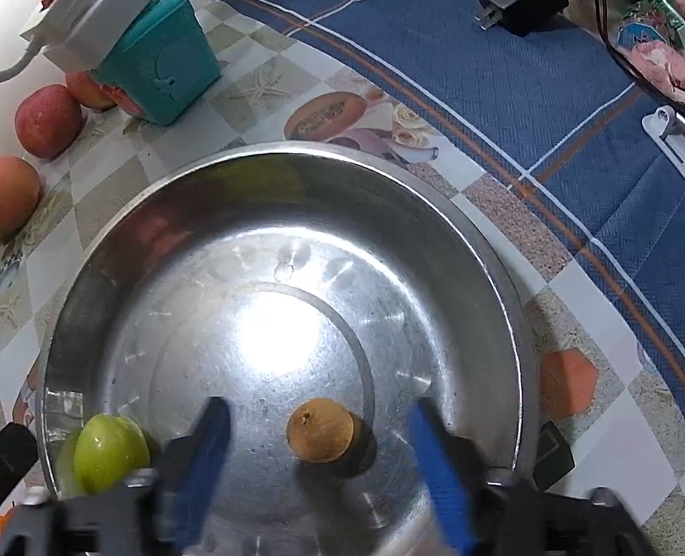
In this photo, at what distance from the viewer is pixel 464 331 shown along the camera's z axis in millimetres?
141

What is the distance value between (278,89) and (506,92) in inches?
5.89

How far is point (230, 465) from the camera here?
148 millimetres

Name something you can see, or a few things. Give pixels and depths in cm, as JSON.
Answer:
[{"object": "bowl", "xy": [221, 194], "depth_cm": 18.1}, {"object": "green apple", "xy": [111, 452], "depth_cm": 13.0}, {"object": "small brown fruit", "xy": [320, 430], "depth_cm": 12.7}]

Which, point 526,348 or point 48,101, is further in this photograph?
point 48,101

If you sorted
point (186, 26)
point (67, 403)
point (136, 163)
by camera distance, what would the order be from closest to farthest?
point (67, 403)
point (186, 26)
point (136, 163)

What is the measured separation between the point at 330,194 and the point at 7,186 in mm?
285

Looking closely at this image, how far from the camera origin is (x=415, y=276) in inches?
6.25

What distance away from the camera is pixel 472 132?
0.191m

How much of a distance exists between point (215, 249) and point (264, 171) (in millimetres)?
50

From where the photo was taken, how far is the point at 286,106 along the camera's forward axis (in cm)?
22.5

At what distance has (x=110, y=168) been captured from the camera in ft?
0.794

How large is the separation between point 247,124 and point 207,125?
0.109ft

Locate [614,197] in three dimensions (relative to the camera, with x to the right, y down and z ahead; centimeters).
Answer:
(14.7, -4.7, 16.2)

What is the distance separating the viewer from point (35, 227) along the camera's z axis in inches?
9.55

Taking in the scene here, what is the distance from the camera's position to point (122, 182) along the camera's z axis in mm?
231

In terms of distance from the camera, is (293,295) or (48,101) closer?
(293,295)

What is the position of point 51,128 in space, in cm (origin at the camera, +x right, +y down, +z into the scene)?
(-26.4, -14.7, 25.2)
